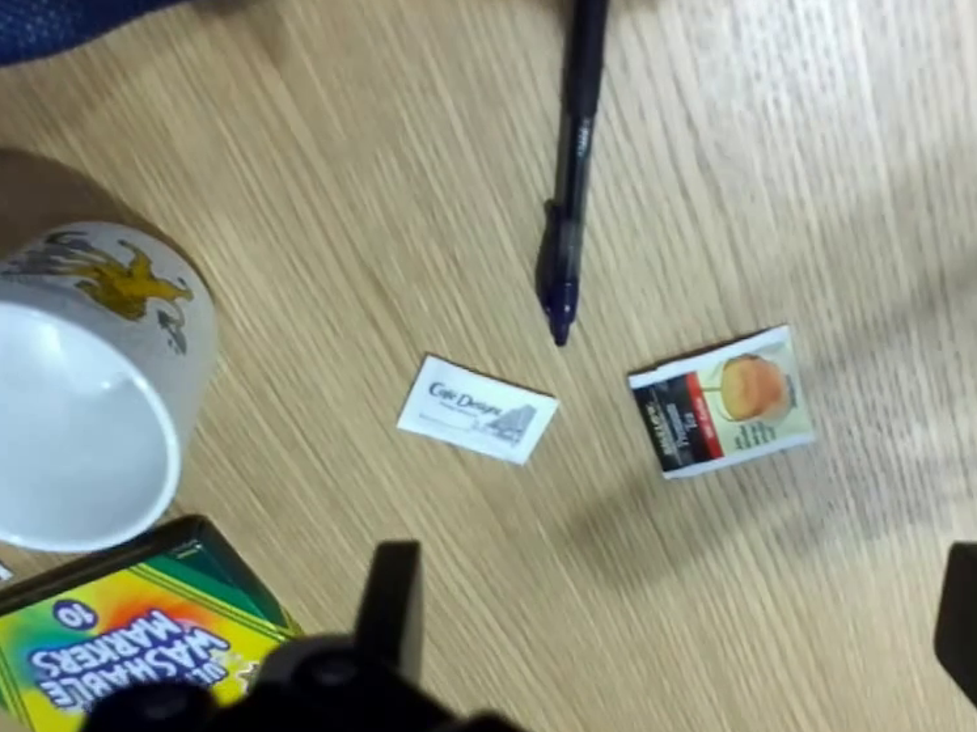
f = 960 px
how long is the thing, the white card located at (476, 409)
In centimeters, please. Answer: about 5.8 cm
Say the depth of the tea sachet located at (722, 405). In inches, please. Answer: about 15.4 in
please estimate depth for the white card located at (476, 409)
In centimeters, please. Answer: about 39.8 cm
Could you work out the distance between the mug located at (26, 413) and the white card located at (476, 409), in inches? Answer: about 6.7 in
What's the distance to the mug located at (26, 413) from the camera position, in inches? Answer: about 14.0 in
